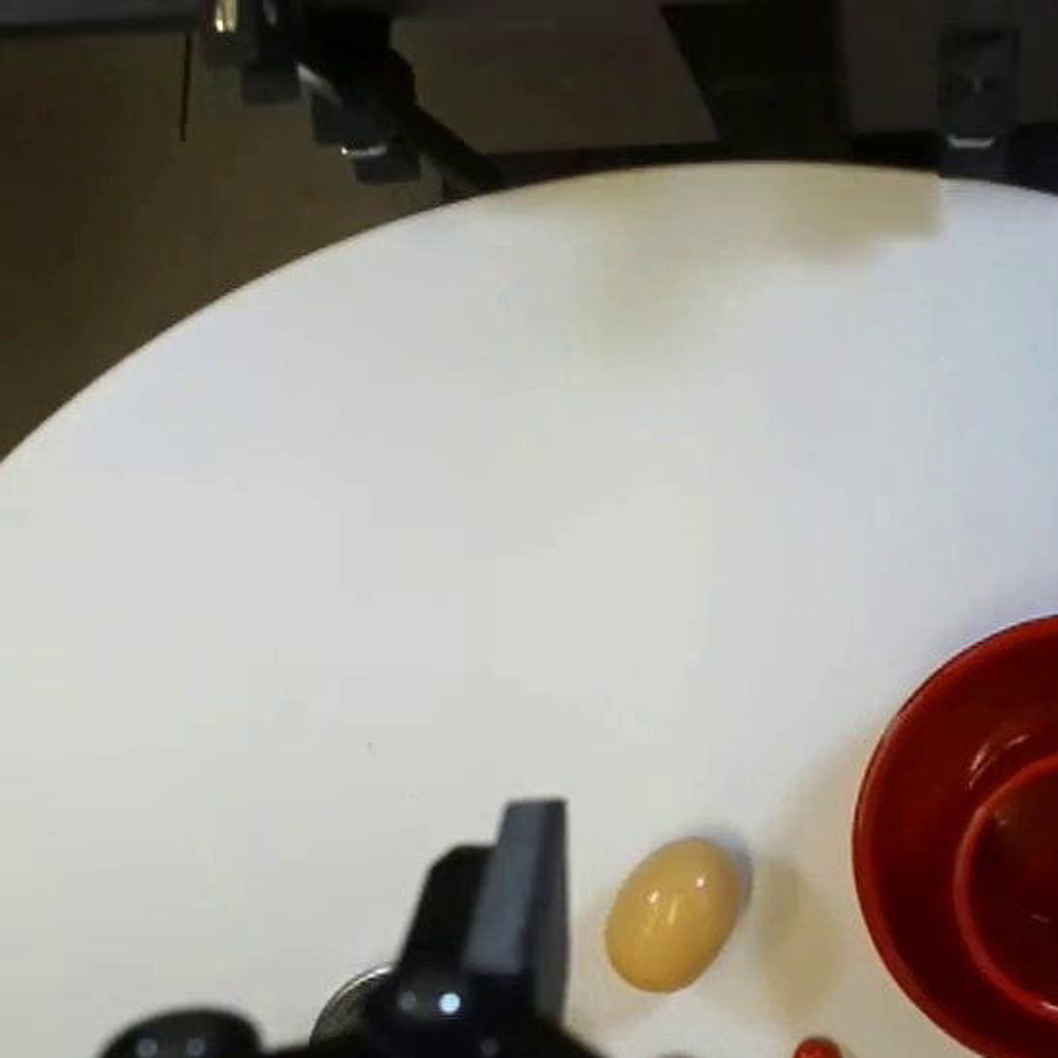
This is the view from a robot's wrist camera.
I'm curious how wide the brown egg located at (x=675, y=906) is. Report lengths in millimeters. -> 44 mm
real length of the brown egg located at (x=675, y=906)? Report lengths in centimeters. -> 6.2 cm
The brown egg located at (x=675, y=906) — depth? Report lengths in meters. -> 0.518 m
